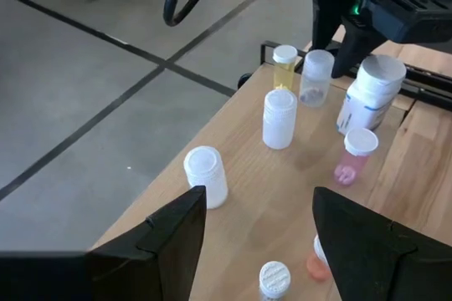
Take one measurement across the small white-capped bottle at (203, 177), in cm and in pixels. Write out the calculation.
Real span ≈ 3.1 cm
Endpoints: (189, 182), (224, 171)
Span in the image = sqrt((224 - 189)^2 + (182 - 171)^2) = 37 px
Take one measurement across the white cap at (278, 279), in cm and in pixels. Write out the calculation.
Real span ≈ 1.7 cm
Endpoints: (259, 279), (290, 279)
Span in the image = 290 - 259 = 31 px
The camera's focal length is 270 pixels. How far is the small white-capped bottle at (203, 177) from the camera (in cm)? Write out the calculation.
Distance from the camera = focal length * real span / span in the image = 270 * 3.1 / 37 = 22.6 cm
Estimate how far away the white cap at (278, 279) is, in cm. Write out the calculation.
Distance from the camera = focal length * real span / span in the image = 270 * 1.7 / 31 = 14.8 cm
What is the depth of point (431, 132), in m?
0.481
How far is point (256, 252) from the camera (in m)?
0.235
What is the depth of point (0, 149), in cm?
161.8
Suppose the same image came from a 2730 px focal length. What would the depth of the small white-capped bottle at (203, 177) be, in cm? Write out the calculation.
Distance from the camera = focal length * real span / span in the image = 2730 * 3.1 / 37 = 228.7 cm
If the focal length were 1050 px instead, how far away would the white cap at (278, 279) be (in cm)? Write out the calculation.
Distance from the camera = focal length * real span / span in the image = 1050 * 1.7 / 31 = 57.6 cm
